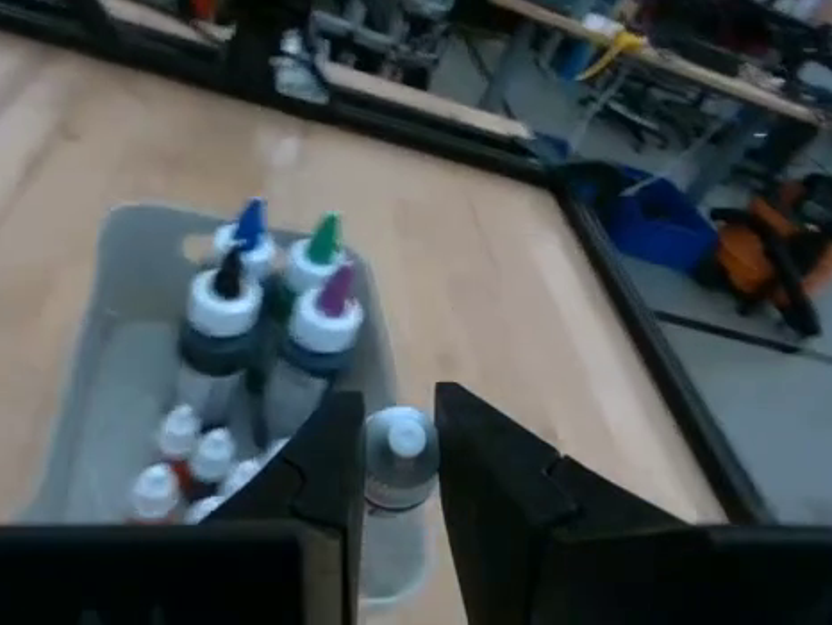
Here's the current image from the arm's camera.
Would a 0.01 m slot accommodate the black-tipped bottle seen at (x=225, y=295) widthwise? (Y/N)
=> N
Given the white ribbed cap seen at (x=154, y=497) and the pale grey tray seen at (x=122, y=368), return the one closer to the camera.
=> the white ribbed cap
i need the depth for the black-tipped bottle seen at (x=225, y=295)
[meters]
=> ~0.24 m
